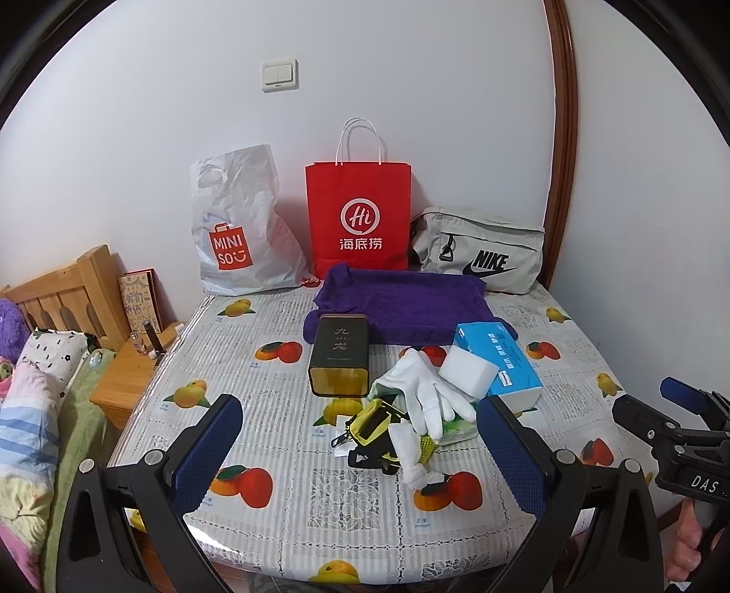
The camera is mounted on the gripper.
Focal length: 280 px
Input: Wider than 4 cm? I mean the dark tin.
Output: yes
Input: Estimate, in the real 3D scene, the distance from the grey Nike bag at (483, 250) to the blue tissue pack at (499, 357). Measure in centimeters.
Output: 32.4
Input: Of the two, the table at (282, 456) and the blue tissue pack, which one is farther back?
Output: blue tissue pack
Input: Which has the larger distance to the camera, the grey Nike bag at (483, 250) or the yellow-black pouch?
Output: grey Nike bag
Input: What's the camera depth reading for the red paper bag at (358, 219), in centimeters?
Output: 59.1
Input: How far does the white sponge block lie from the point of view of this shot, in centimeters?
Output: 35.2
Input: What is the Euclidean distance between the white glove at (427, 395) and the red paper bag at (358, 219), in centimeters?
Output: 42.6
